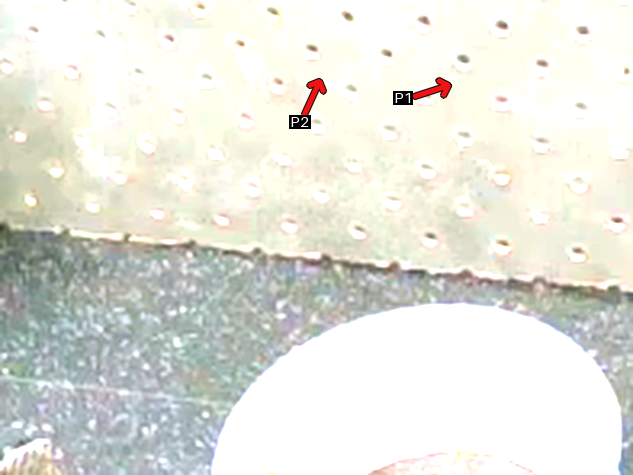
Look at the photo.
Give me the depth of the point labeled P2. Roughly 35.5 cm.
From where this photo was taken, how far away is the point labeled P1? Roughly 33.7 cm.
